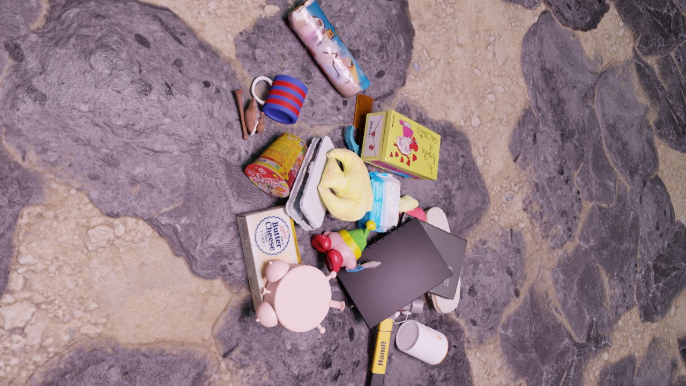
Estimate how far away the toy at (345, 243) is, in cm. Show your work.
Edge pixels: (311, 244), (376, 227)
Actual size across the line of sight: about 14.8 cm
Size in the image = sqrt((376 - 311)^2 + (244 - 227)^2) = 67 px
Focal length: about 490 px
Distance from the camera = focal length * actual size / size in the image = 490 * 14.8 / 67 = 108.2 cm
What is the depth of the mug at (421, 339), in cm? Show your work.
Edge pixels: (397, 330), (446, 354)
Actual size across the line of sight: about 13.6 cm
Size in the image = sqrt((446 - 397)^2 + (354 - 330)^2) = 55 px
Distance from the camera = focal length * actual size / size in the image = 490 * 13.6 / 55 = 121.2 cm
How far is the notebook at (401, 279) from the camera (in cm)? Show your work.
Edge pixels: (357, 309), (466, 240)
Actual size across the line of sight: about 29.8 cm
Size in the image = sqrt((466 - 357)^2 + (309 - 240)^2) = 129 px
Distance from the camera = focal length * actual size / size in the image = 490 * 29.8 / 129 = 113.2 cm
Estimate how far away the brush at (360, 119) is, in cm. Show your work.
Edge pixels: (365, 94), (357, 143)
Actual size across the line of sight: about 12.0 cm
Size in the image = sqrt((365 - 357)^2 + (143 - 94)^2) = 50 px
Distance from the camera = focal length * actual size / size in the image = 490 * 12.0 / 50 = 117.6 cm
